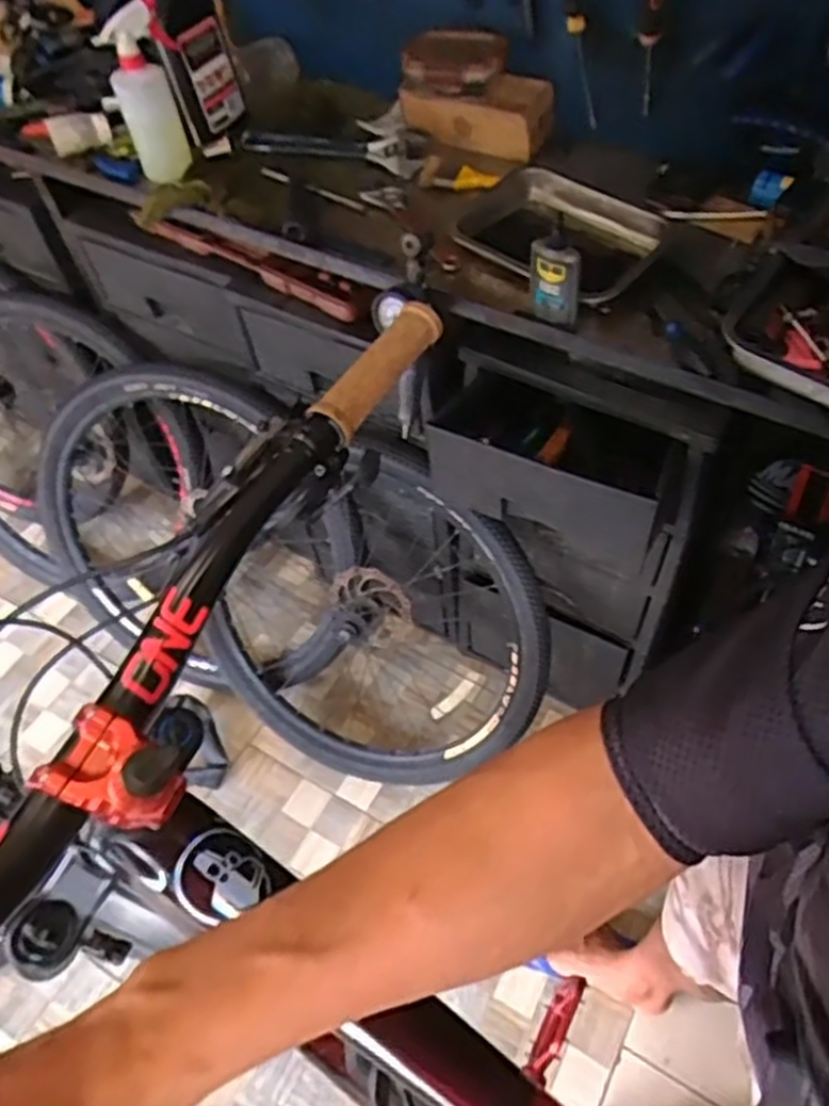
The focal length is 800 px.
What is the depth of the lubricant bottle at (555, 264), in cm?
88.2
